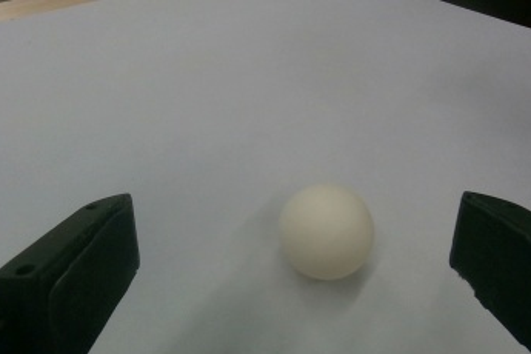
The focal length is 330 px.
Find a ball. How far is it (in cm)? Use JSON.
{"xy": [327, 231], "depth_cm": 12.1}
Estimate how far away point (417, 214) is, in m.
0.17
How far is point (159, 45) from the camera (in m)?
0.27
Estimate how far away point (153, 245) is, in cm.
14.9
